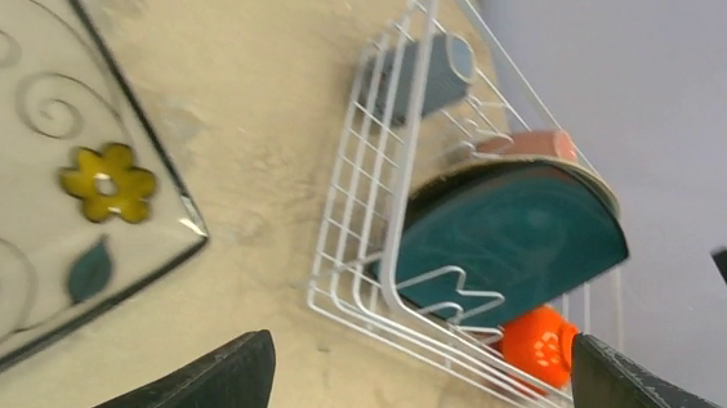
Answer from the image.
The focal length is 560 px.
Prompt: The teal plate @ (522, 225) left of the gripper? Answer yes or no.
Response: No.

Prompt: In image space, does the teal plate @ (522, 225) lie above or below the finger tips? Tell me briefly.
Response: In the 2D image, the teal plate @ (522, 225) is above the finger tips.

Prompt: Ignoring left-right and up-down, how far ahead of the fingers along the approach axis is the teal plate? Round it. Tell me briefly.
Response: Around 23 cm forward.

